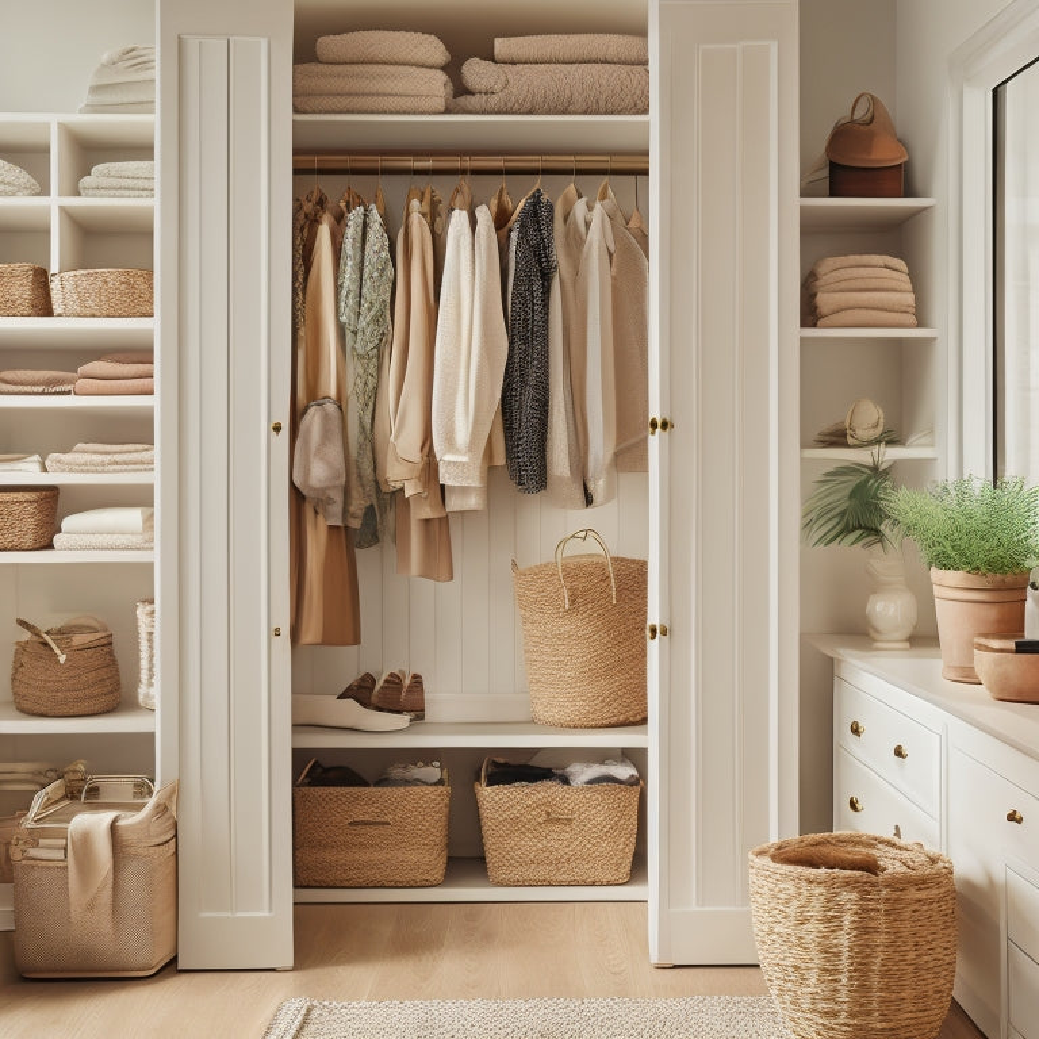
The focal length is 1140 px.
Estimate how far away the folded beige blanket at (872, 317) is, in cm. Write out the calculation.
Endpoints: (818, 319), (916, 319)
True size ≈ 25.9 cm
Apparent size = 916 - 818 = 98 px
Depth = focal length * true size / apparent size = 1140 * 25.9 / 98 = 301.3 cm
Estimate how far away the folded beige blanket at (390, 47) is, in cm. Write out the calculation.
Endpoints: (315, 46), (448, 52)
True size ≈ 36.1 cm
Apparent size = sqrt((448 - 315)^2 + (52 - 46)^2) = 133 px
Depth = focal length * true size / apparent size = 1140 * 36.1 / 133 = 309.4 cm
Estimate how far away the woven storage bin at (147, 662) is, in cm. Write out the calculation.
Endpoints: (145, 600), (148, 710)
True size ≈ 29.6 cm
Apparent size = sqrt((148 - 145)^2 + (710 - 600)^2) = 110 px
Depth = focal length * true size / apparent size = 1140 * 29.6 / 110 = 306.8 cm
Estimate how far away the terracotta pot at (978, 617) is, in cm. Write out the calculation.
Endpoints: (973, 573), (973, 684)
True size ≈ 23.5 cm
Apparent size = 684 - 573 = 111 px
Depth = focal length * true size / apparent size = 1140 * 23.5 / 111 = 241.4 cm
